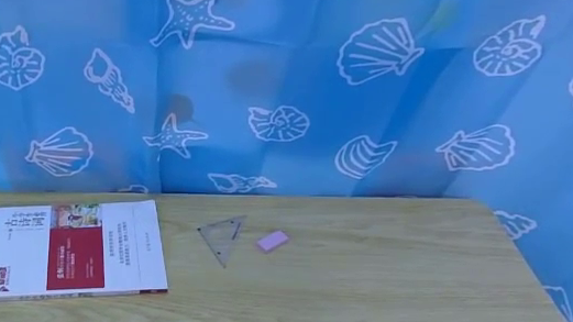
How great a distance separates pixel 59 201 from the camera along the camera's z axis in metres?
0.764

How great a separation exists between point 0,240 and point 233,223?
1.111 feet

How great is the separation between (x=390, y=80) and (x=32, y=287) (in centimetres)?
53.9

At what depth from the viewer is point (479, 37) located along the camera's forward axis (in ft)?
2.478

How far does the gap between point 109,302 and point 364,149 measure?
16.82 inches

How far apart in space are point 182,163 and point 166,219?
96mm

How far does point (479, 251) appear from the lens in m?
0.872

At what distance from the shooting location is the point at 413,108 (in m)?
0.819

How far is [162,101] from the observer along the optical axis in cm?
71.8

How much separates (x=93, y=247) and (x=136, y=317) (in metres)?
0.126

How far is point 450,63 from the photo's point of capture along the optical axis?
2.527ft

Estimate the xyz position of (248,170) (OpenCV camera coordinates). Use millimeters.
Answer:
(-56, 16, 836)

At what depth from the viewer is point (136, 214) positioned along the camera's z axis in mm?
769

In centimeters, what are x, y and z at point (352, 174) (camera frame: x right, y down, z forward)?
(9.1, 2.2, 86.7)

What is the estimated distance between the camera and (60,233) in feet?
2.334

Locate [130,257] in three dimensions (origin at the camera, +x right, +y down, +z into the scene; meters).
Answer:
(-0.204, 0.145, 0.712)

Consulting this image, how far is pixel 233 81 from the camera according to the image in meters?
0.712
